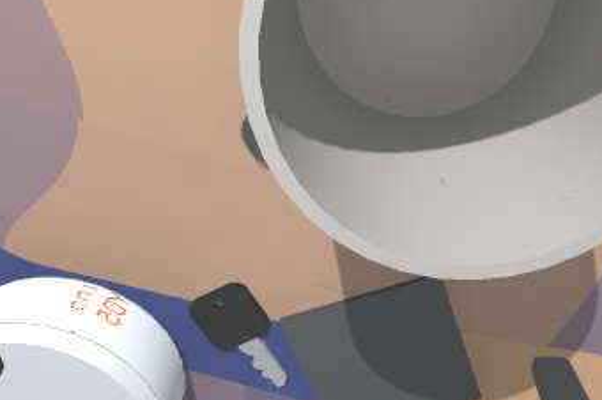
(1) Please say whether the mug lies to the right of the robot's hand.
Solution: Yes
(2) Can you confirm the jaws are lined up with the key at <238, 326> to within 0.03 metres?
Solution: No
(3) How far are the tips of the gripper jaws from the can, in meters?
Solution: 0.113 metres
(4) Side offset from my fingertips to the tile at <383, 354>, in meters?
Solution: Right by 0.030 metres
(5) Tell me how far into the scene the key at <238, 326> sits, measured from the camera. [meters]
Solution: 0.226 metres
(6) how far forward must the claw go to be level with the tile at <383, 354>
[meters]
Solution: 0.079 metres
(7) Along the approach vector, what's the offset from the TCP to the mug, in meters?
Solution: 0.093 metres
